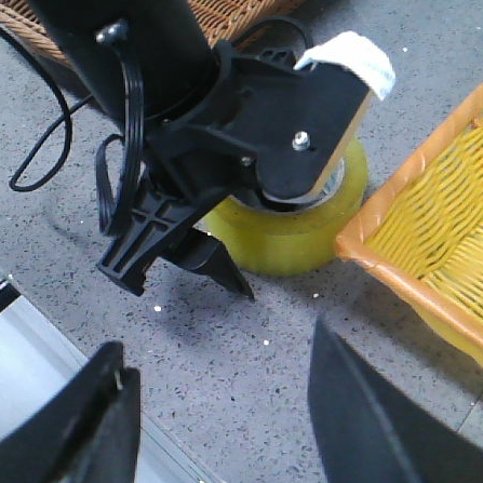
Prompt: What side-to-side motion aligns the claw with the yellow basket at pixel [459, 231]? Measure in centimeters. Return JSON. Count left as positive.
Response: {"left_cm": -15.0}

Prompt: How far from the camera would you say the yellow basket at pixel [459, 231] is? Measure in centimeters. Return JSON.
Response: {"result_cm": 33.1}

